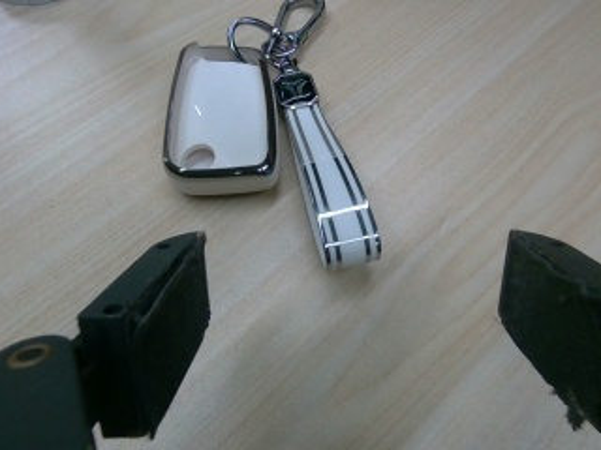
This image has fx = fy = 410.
Input: If you measured straight from the surface at (357, 38) to the surface at (205, 124) with a ruler, what would you get, in centimetres?
Output: 9.0cm
Input: Estimate the distance between the camera and the surface at (205, 124). (in centimetres)
Output: 15.0cm
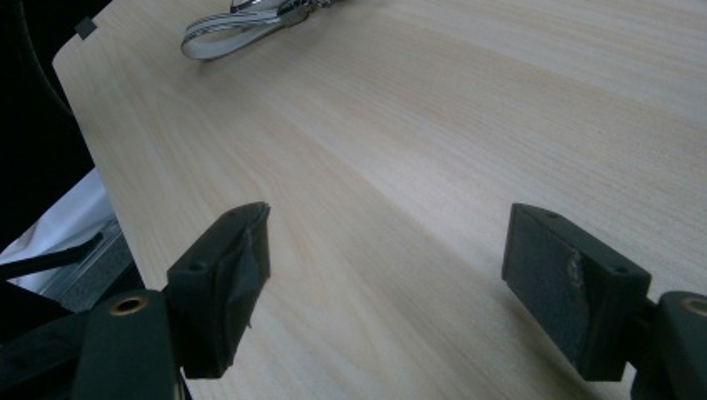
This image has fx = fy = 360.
Input: If you measured straight from the surface at (609, 114) to the surface at (157, 130) with a ruler, what would you get, in centimetres?
Output: 25.3cm
Input: Estimate the distance between the camera and the surface at (157, 130). (in centimetres)
Output: 24.5cm
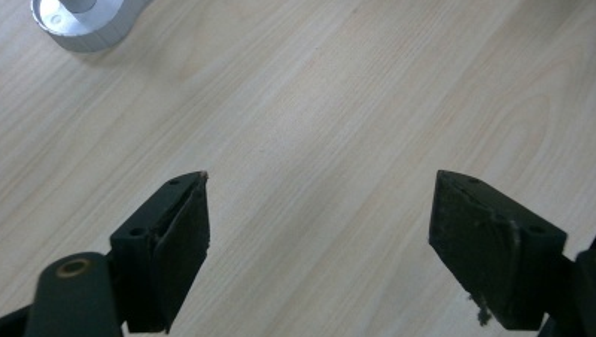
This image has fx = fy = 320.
Input: If you measured straight from the surface at (267, 246) to the surface at (128, 81) with a ruler, what would you get, in centimetres?
Output: 13.3cm
Input: Estimate the distance between the camera and the surface at (152, 41). (in centimetres)
Output: 20.6cm
